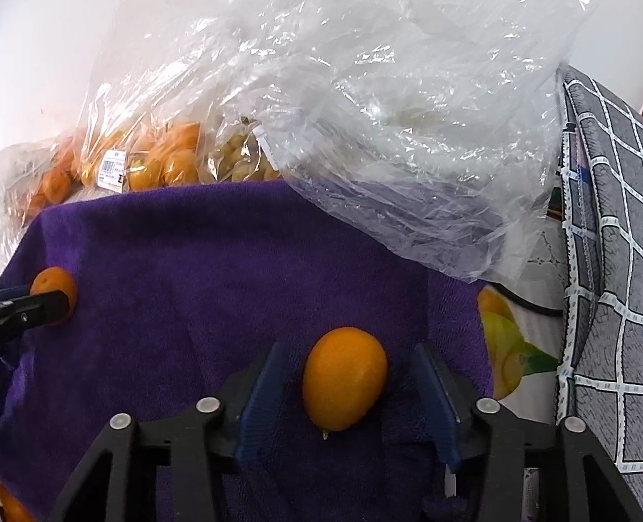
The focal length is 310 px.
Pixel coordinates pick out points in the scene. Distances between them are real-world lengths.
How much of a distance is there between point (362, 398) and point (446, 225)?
0.272 ft

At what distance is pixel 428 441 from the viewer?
96mm

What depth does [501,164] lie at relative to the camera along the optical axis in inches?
5.18

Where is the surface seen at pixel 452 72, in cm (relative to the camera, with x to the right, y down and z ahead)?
(6.5, -9.8, 12.7)

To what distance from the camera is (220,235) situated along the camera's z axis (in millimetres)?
178

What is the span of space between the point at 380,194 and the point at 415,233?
27mm

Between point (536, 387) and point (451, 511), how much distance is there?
0.082 meters

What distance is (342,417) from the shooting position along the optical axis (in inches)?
4.01

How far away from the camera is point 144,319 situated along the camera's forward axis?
15.6 cm

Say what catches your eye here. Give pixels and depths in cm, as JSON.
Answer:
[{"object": "crumpled bag", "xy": [392, 127], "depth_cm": 15.9}, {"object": "smooth oval orange fruit", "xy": [344, 384], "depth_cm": 10.1}, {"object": "towel", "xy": [201, 252], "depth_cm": 17.9}]

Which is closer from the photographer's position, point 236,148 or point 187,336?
point 187,336

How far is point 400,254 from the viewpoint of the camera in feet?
0.432

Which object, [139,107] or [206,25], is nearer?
[206,25]

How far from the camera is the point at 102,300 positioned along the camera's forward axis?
166mm

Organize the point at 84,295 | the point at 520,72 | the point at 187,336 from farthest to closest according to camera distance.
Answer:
the point at 84,295
the point at 187,336
the point at 520,72

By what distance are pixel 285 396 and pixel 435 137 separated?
0.150 meters

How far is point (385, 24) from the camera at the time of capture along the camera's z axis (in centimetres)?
13.0

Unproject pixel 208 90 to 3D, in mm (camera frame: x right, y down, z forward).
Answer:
(-100, -146, 225)
